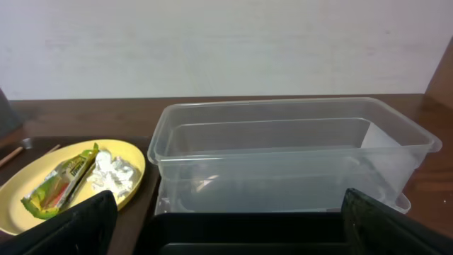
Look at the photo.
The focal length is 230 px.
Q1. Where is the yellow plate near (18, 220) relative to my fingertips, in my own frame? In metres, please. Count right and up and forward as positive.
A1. (-0.255, -0.151, 0.133)

